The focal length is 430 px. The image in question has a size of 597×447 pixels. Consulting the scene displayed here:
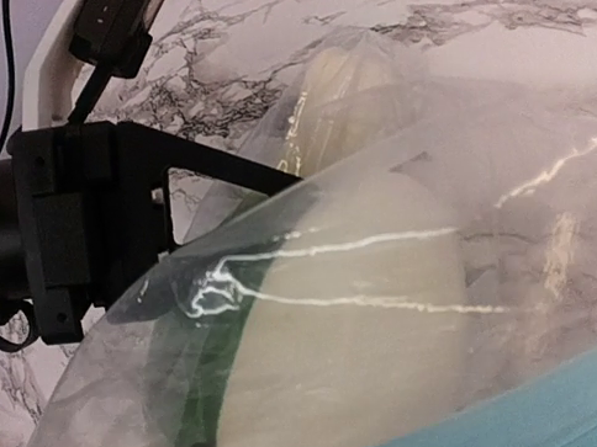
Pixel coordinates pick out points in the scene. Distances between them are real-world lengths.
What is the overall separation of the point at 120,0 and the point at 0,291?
114 mm

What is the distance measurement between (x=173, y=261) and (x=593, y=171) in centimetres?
18.7

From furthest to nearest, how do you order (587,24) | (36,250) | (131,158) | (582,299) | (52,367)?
(52,367)
(587,24)
(582,299)
(131,158)
(36,250)

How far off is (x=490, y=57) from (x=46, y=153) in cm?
22.3

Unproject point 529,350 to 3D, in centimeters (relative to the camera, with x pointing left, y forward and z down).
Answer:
(-8.8, 13.9, 4.7)

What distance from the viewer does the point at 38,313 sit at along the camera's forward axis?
0.347 ft

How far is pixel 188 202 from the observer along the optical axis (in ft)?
0.964

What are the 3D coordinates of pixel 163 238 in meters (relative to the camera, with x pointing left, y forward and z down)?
(0.045, 0.136, 0.005)

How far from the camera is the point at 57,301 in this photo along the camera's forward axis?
0.352 ft

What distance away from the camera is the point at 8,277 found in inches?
4.98

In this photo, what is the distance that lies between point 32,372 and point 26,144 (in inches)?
13.40

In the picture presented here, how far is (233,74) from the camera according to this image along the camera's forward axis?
1.056 feet

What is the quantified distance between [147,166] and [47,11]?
63.6cm

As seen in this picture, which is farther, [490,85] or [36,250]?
[490,85]

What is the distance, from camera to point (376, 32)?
26.2 centimetres

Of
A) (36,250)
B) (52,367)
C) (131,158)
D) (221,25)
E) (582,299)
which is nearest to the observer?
(36,250)

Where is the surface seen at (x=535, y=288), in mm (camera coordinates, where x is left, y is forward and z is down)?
(-95, 151, 25)

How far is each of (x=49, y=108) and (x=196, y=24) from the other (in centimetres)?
30.3

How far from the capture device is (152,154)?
132 millimetres

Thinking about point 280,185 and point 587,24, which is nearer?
point 280,185

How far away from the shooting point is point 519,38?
0.207 m

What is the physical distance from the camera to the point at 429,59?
0.234 metres

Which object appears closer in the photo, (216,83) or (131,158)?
(131,158)
